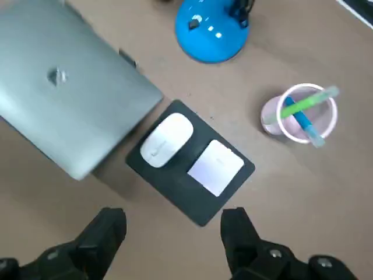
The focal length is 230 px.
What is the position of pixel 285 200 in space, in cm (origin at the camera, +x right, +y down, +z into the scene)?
(18.1, 10.8, 41.7)

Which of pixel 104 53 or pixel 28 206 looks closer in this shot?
pixel 104 53

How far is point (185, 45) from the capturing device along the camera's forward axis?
403 millimetres

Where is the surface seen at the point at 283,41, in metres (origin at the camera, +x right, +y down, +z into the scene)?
(0.173, -0.182, 0.405)

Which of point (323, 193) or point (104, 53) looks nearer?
point (104, 53)

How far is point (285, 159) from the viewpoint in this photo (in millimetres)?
414

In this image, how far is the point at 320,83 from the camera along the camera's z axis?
406 millimetres

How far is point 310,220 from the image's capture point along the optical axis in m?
0.417

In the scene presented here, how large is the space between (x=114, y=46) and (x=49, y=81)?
130 millimetres

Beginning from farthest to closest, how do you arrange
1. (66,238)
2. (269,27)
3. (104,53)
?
(66,238) > (269,27) > (104,53)

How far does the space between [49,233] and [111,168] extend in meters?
0.178

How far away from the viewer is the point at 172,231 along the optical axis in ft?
1.395

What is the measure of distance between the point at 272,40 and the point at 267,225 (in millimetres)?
340

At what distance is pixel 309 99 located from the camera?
30.5 centimetres

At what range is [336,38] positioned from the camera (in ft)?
1.318

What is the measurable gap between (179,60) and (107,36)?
0.464 ft

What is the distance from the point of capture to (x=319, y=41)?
0.403 meters
